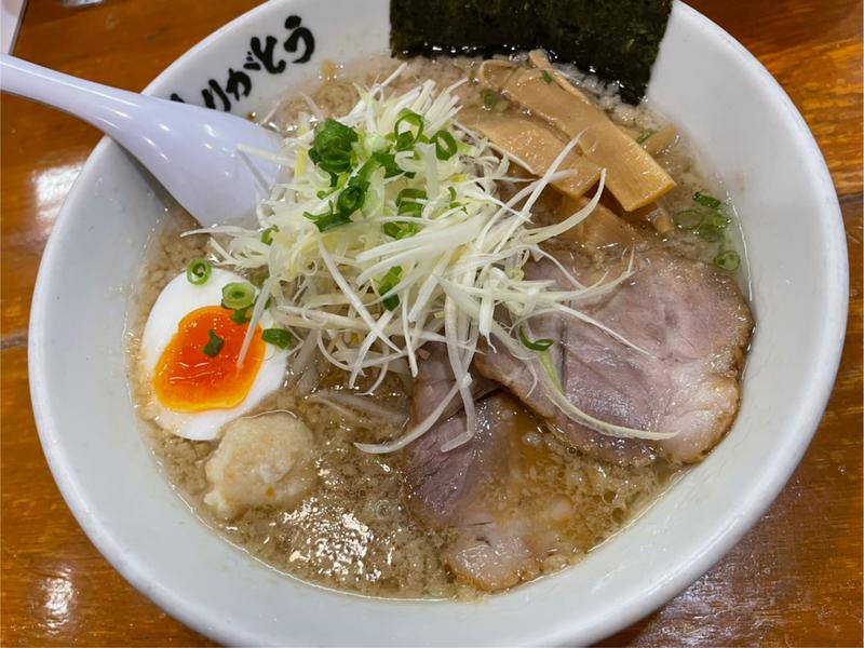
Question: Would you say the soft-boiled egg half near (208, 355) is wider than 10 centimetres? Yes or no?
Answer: No

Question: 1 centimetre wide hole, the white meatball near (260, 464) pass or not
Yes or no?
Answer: No

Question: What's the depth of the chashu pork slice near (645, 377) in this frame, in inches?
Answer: I'd say 9.3 inches.

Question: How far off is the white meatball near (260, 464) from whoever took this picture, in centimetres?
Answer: Close to 23.9 centimetres.

